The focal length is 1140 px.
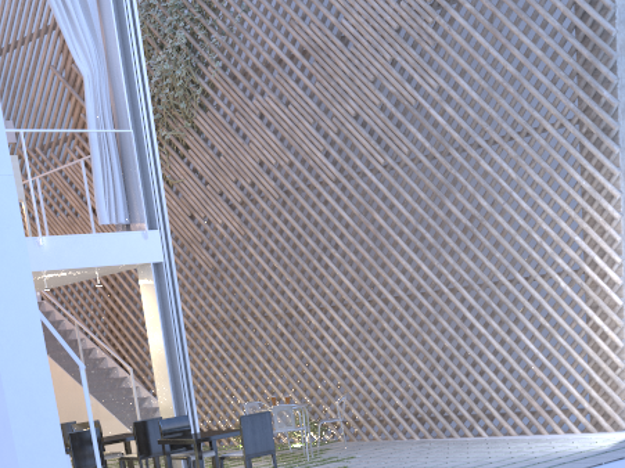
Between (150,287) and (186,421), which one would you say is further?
(150,287)

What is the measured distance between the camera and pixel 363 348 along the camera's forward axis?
8.12 m

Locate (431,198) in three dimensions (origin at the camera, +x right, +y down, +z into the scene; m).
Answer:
(0.74, -0.19, 7.81)

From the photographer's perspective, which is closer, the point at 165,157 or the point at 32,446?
the point at 32,446

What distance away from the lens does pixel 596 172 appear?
6974mm

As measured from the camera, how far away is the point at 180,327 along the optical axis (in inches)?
271

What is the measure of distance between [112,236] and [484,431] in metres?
2.59

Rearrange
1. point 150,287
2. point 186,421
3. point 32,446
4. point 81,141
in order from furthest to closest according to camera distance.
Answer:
point 81,141
point 150,287
point 186,421
point 32,446

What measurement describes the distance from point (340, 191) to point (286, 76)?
2.73 feet

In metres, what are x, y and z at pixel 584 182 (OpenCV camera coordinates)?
(1.50, -0.25, 7.02)

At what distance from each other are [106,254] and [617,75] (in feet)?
9.52

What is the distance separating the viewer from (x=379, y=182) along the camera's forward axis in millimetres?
8031

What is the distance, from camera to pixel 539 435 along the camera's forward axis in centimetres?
716

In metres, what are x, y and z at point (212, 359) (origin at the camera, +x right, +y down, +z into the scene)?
(-0.77, 0.90, 9.26)

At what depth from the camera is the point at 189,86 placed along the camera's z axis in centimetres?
920

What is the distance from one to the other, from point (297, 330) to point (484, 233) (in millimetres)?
1529

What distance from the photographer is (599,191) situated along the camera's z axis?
7060 mm

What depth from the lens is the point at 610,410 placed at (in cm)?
686

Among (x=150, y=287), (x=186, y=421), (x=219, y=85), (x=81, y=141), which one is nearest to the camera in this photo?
(x=186, y=421)

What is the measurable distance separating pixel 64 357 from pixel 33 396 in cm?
582

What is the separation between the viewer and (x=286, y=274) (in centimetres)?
860

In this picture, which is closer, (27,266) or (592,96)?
(27,266)

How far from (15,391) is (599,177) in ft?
12.9
